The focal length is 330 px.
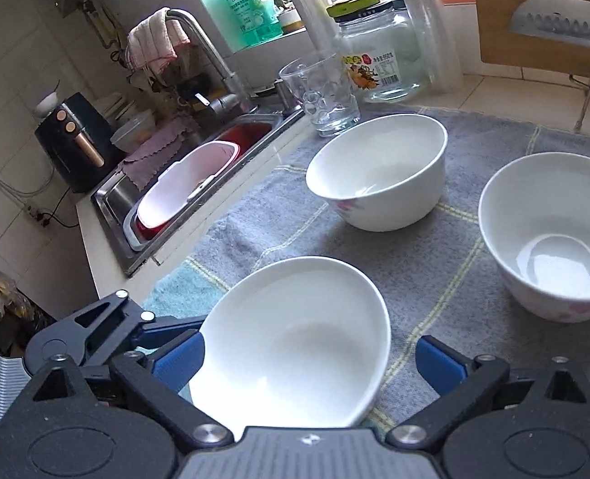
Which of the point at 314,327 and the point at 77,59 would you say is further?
the point at 77,59

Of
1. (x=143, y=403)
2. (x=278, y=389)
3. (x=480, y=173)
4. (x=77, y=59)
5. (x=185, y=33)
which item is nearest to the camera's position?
(x=143, y=403)

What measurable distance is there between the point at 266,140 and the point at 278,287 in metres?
0.35

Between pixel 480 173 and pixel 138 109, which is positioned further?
pixel 138 109

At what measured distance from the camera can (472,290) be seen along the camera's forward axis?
0.18m

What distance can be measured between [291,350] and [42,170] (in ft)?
5.83

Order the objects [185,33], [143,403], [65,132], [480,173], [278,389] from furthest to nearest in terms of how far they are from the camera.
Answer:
[65,132]
[185,33]
[480,173]
[278,389]
[143,403]

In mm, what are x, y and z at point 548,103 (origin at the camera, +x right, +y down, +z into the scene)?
(278, -155, 271)

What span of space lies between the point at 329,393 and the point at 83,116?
112.7 cm

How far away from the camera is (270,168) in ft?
1.38

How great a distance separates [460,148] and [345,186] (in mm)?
120

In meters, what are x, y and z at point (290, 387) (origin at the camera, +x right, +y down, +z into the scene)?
(-0.003, 0.071, 0.152)

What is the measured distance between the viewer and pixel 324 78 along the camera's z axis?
1.191 feet

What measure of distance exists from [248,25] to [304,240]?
0.64 metres

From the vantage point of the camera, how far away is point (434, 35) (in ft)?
1.09

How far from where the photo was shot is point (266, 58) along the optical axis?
0.68m

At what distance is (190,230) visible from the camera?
407 mm

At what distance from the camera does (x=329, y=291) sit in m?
0.16

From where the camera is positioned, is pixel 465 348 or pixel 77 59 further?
pixel 77 59

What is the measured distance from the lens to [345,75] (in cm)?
37.0

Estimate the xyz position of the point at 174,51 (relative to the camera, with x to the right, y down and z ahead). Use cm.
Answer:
(-23.6, -36.5, 54.9)

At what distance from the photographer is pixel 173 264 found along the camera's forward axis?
36.9 centimetres

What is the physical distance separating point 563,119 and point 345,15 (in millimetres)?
285
